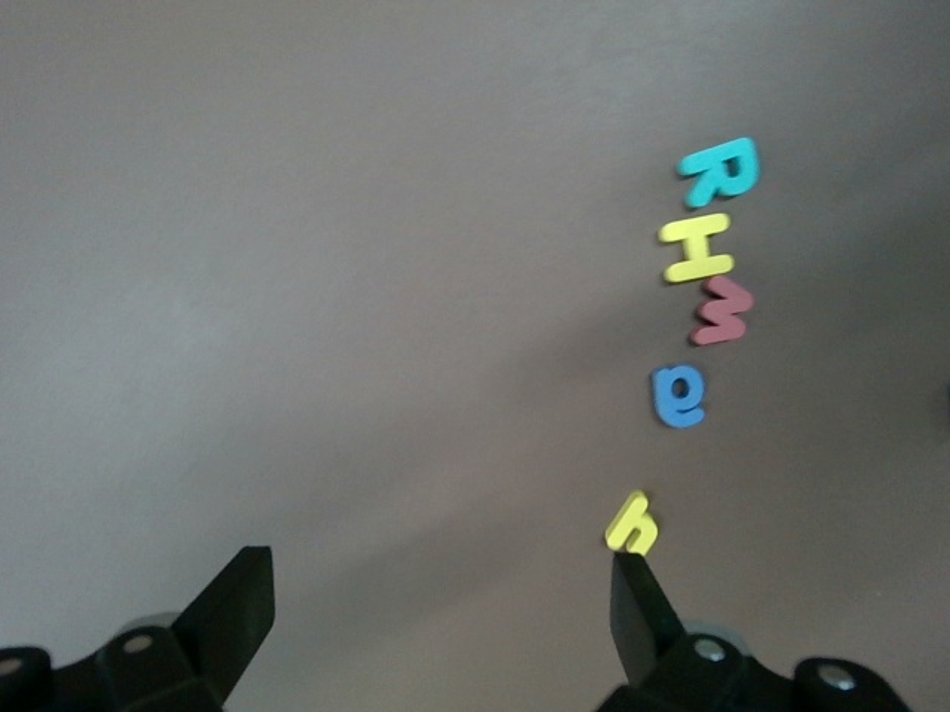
[request] Determine the axial distance between the fingertips and the blue letter @ x=677, y=386.
[reply] Roughly 0.143 metres
[request] What's the planar correction from the current tool axis to the blue letter @ x=677, y=386?
[reply] 0.115 metres to the right / 0.037 metres up
